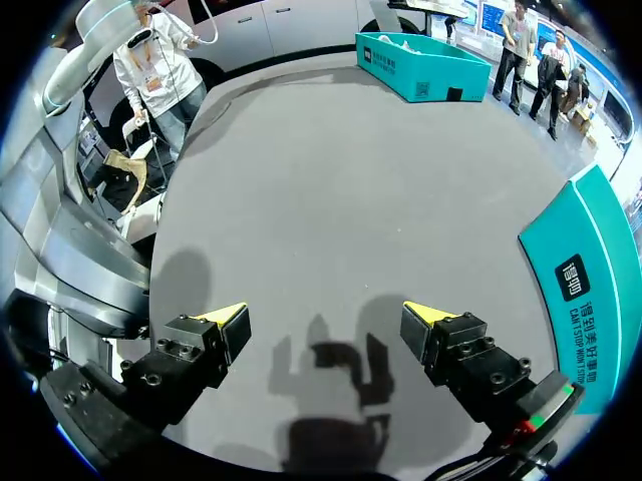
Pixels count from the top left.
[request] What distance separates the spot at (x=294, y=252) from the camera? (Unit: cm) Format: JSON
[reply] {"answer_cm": 27.6}
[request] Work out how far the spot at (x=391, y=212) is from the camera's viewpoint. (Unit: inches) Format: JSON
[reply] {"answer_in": 11.3}
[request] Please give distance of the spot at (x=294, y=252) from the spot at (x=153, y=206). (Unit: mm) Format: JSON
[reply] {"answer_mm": 823}
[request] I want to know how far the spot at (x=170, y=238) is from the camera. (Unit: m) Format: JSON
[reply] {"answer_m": 0.318}
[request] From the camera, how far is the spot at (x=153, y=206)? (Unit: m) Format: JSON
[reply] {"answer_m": 0.695}
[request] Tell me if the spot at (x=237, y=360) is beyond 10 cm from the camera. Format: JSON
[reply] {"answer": true}
